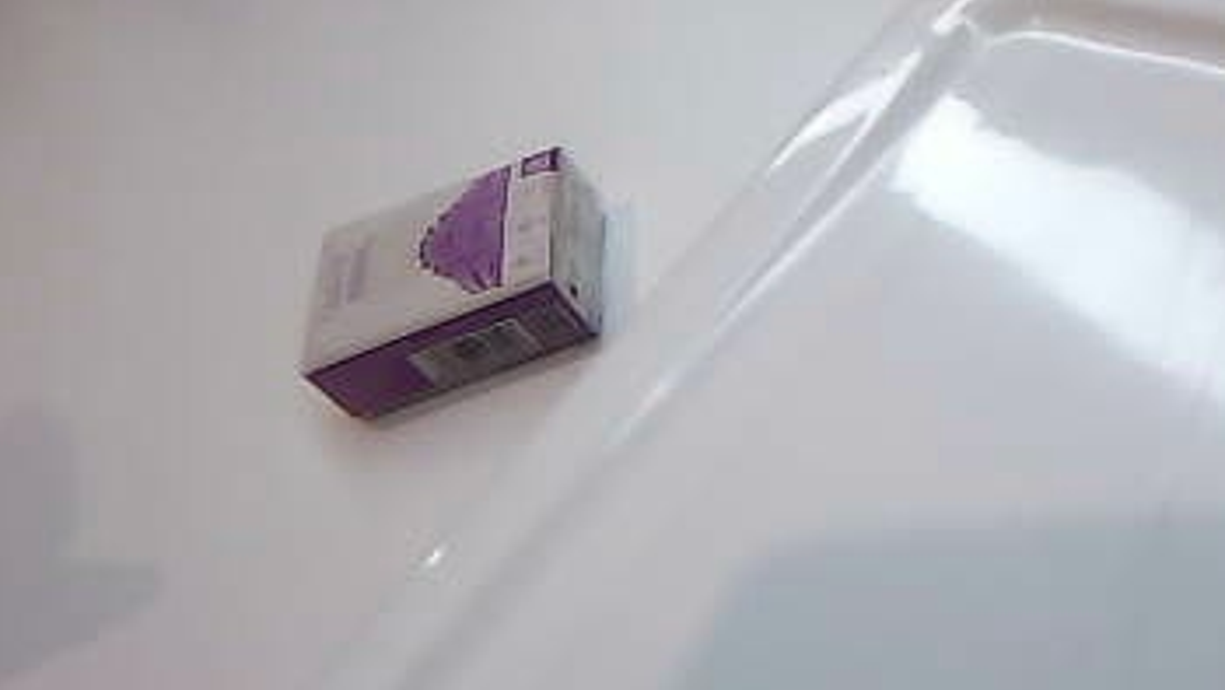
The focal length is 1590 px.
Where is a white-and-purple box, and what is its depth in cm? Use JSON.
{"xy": [442, 292], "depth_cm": 40.4}
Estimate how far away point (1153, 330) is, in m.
0.346
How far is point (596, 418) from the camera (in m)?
0.396
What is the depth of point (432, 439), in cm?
41.5
